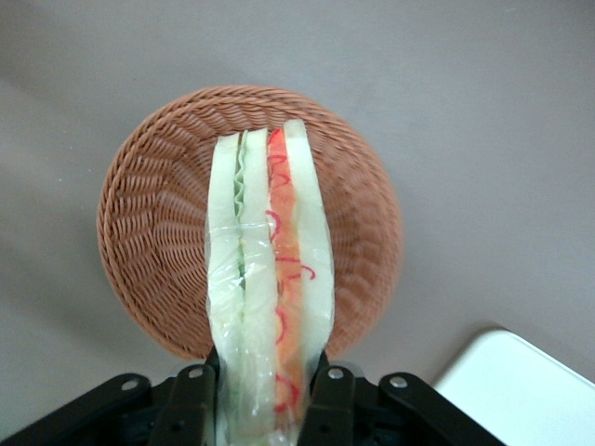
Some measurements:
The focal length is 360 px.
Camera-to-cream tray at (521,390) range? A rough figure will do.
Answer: 429 millimeters
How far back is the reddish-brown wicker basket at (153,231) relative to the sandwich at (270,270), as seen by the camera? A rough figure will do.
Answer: 259 millimeters
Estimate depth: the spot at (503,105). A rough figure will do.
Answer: 354 millimeters
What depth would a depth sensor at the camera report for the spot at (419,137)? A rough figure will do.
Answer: 365 millimeters
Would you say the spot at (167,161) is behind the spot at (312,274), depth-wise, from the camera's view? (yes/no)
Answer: Yes
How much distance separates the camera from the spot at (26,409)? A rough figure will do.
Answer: 471 millimeters
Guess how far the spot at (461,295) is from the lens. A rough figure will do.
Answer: 405 millimeters
